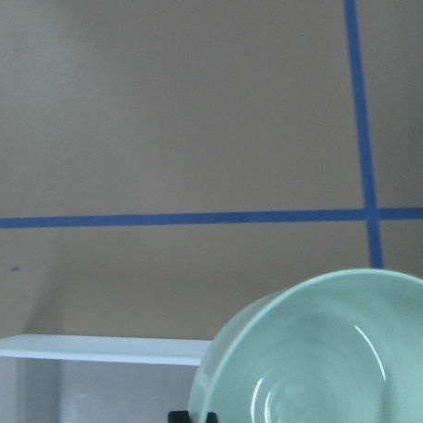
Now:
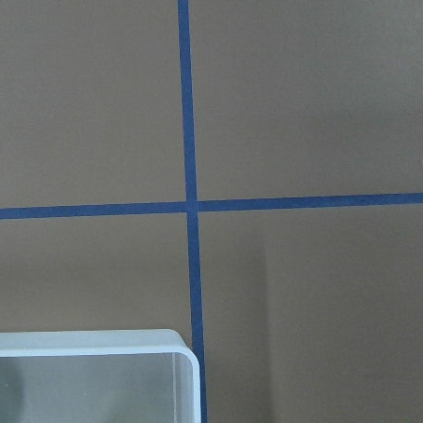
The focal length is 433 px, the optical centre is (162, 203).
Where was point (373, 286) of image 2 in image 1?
out of view
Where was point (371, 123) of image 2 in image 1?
out of view
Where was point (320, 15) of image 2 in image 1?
out of view
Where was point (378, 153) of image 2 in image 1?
out of view
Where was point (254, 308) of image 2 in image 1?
out of view
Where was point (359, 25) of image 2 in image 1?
out of view
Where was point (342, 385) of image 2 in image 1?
out of view
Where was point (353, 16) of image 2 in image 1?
out of view
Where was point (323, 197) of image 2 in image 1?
out of view
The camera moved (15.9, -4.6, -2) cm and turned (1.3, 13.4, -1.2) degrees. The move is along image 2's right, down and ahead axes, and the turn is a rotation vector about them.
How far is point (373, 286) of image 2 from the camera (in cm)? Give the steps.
Same point in image 1: out of view, so can't triangulate
Depth ≈ 37.5 cm
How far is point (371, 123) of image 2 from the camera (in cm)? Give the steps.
Same point in image 1: out of view, so can't triangulate
Depth ≈ 38.7 cm
